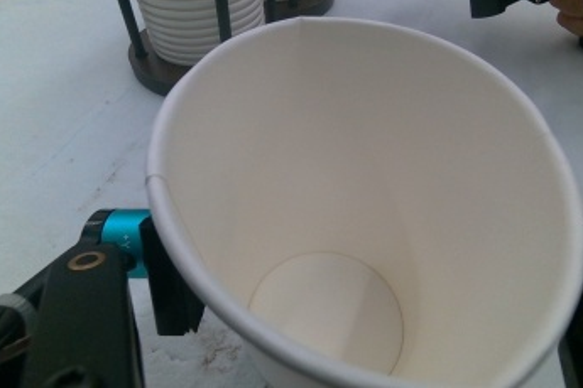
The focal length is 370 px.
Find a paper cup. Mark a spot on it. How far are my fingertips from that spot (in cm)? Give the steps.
Where the fingertips would meet: at (332, 206), depth ≈ 11.2 cm
Paper cup: at (364, 211), depth ≈ 10.4 cm
Forward = object depth − fingertip depth = 10.4 − 11.2 = -0.8 cm
Right of the fingertips ≈ 0.8 cm
Down from the fingertips ≈ 0.1 cm
Straight-line distance = √(forward² + right² + down²) = √((-0.8)² + 0.8² + 0.1²) = 1.1 cm
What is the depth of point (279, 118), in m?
0.090
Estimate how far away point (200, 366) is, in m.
0.118
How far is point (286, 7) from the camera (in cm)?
27.8
